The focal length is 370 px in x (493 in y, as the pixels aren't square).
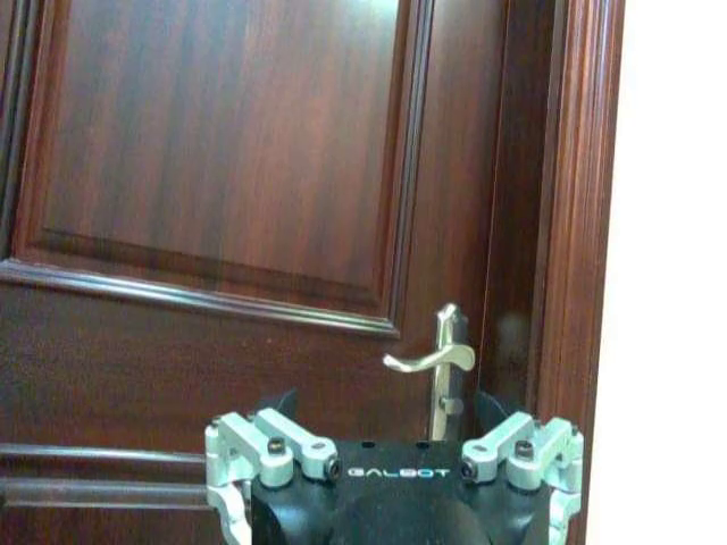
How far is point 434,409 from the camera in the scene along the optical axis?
18.02 inches

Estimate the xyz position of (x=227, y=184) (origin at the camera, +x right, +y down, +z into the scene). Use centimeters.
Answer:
(-15.9, -7.7, 41.2)

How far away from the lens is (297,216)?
43.0 centimetres

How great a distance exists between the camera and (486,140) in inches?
19.51

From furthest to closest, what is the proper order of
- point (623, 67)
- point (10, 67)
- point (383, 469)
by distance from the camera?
point (623, 67) > point (10, 67) > point (383, 469)

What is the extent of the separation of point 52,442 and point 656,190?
0.700 meters

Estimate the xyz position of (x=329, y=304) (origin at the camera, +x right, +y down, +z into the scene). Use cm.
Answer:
(-4.7, 2.6, 43.6)

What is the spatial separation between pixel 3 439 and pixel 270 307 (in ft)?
0.865

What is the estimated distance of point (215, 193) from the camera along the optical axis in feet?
1.338

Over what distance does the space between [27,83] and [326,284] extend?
1.096 ft

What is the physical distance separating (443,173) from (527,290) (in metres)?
0.152

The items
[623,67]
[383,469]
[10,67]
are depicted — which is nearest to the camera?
[383,469]

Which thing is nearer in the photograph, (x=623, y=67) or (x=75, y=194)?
(x=75, y=194)

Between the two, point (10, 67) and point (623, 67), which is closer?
point (10, 67)

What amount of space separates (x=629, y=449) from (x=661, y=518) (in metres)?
0.080

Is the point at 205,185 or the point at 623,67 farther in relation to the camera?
the point at 623,67

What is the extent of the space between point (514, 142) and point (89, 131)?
0.480 m

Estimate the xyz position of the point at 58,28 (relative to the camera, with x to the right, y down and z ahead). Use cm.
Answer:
(-31.8, -18.8, 37.4)

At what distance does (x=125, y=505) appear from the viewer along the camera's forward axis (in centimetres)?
37.5

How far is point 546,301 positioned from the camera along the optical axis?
39.6 cm

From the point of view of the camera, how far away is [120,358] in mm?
378

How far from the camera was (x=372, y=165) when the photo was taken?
0.456m

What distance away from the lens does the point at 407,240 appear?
464mm
